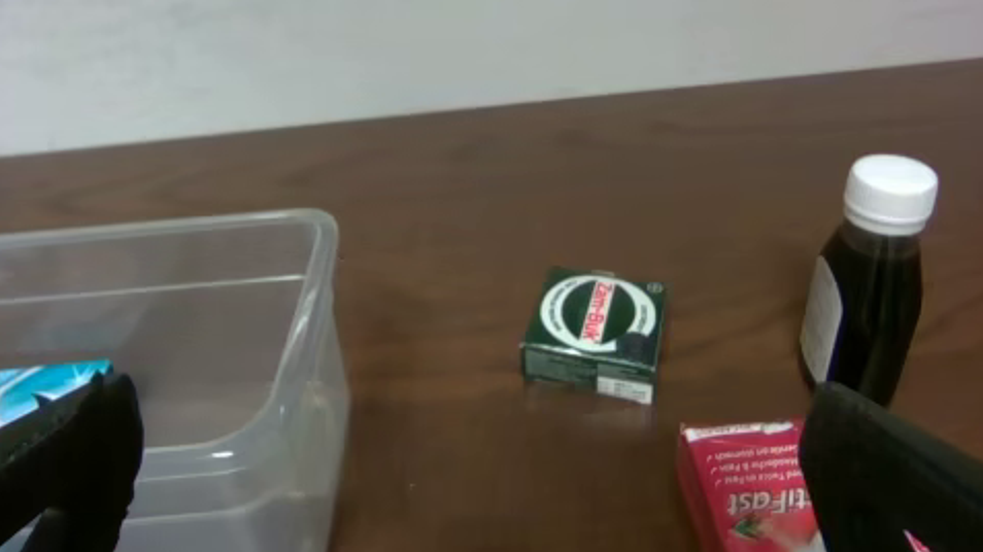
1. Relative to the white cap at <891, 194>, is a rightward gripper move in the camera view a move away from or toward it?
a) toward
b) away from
a)
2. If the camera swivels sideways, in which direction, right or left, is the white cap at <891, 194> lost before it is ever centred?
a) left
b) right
a)
